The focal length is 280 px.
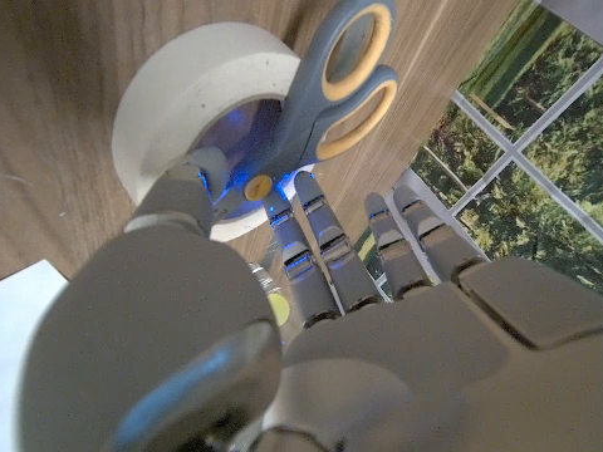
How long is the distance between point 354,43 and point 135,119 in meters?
0.110

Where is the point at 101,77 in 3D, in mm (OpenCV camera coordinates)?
(-73, -50, 114)

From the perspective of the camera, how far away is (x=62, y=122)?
117 millimetres

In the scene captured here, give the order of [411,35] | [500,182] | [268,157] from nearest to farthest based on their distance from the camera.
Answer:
[268,157]
[411,35]
[500,182]

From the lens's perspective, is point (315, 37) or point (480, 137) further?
point (480, 137)

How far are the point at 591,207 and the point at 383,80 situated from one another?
309mm

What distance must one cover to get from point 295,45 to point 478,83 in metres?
0.316

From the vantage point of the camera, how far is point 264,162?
14.9 cm

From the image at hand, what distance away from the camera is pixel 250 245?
0.914 ft

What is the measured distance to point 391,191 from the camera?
1.597 feet

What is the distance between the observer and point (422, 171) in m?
0.436

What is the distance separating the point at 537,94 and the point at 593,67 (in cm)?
5.0

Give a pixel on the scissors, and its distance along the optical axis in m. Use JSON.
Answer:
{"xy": [342, 73], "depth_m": 0.149}

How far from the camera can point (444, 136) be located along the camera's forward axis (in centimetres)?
39.9

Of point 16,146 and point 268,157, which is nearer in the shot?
point 16,146

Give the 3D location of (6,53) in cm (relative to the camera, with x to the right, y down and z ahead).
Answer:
(-8.7, -4.7, 9.6)

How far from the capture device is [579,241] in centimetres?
29.5

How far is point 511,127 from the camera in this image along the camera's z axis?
326 mm

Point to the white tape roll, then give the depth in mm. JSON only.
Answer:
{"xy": [181, 94], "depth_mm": 111}
